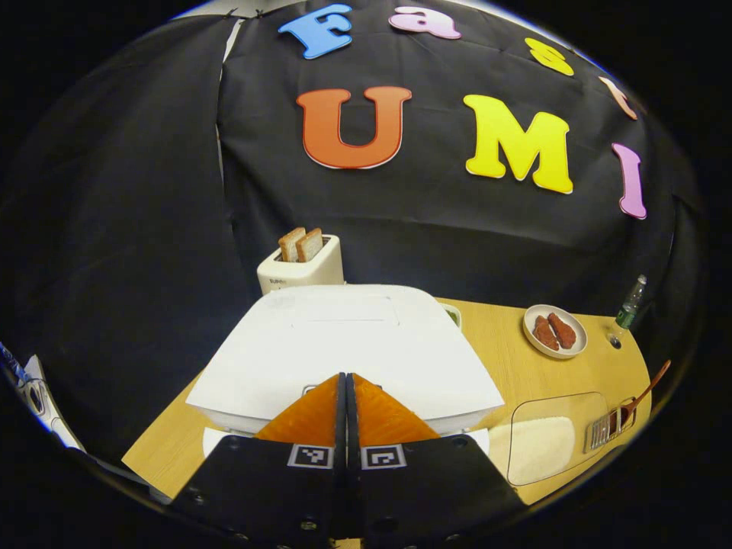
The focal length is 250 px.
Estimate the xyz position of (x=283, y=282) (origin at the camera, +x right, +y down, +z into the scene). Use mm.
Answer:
(-134, 15, 380)

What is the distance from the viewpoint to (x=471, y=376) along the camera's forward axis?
0.15m

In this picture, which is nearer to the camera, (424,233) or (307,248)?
(307,248)

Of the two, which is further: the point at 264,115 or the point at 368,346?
the point at 264,115

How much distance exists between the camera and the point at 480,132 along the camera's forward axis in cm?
44.9

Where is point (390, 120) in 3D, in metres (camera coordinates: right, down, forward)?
(0.065, -0.423, 0.475)

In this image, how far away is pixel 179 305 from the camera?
1.772ft

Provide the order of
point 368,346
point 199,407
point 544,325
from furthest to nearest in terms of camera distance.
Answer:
point 544,325, point 368,346, point 199,407

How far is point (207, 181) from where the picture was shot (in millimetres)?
519

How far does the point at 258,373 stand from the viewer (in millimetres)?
154

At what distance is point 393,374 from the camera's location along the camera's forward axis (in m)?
0.16

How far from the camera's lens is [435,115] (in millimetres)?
452

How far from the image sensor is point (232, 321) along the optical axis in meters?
0.70

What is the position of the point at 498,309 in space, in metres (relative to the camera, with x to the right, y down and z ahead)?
(0.324, 0.096, 0.526)

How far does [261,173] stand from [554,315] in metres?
0.86

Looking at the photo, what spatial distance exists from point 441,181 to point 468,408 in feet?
1.80

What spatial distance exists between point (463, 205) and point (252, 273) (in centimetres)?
65.9

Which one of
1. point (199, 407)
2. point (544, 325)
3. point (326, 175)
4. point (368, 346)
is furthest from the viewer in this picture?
point (326, 175)

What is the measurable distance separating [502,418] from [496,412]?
0.055 ft

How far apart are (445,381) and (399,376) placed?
0.111 ft

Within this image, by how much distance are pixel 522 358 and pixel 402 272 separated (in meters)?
0.40

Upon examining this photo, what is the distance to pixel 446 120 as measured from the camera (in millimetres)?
453

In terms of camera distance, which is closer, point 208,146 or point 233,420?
point 233,420
